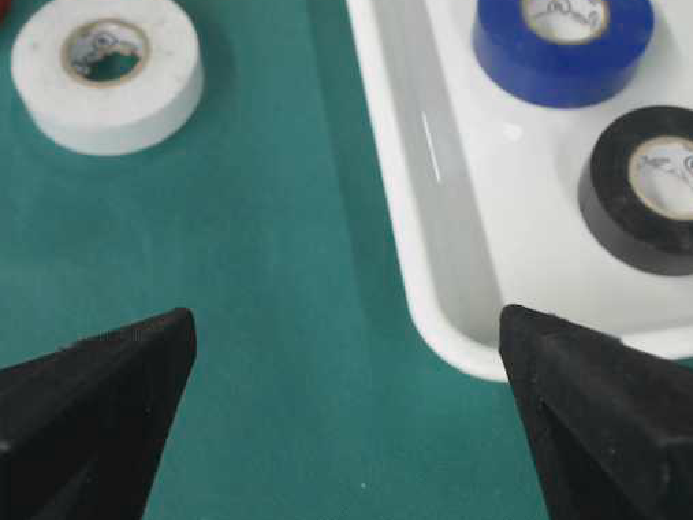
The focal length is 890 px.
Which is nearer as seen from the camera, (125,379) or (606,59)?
(125,379)

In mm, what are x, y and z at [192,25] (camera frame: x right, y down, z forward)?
(-64, -97, 372)

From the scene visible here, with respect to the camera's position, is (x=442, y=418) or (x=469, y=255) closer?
(x=442, y=418)

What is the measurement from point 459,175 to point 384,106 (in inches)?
2.04

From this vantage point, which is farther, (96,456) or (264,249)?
(264,249)

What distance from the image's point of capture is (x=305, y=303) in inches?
13.12

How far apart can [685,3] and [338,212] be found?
19.3cm

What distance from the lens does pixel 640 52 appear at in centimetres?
36.6

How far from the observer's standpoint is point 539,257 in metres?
0.345

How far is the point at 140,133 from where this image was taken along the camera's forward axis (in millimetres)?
356

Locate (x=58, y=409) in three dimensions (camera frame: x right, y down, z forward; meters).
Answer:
(-0.033, 0.017, 0.101)

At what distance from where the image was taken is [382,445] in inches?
12.10

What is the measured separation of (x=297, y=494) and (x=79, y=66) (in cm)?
19.9

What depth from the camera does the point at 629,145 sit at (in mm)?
347

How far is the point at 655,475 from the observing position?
8.8cm

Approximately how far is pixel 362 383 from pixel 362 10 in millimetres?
145

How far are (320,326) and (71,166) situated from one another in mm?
123

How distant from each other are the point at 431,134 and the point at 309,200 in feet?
0.194

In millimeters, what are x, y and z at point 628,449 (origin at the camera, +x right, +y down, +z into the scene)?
(31, 21, 95)

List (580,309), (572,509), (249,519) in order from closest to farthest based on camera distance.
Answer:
(572,509) < (249,519) < (580,309)

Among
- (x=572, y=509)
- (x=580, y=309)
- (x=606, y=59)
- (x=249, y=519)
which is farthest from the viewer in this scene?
(x=606, y=59)

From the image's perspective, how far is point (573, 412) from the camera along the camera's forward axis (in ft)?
0.375

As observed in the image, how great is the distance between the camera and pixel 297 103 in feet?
1.239
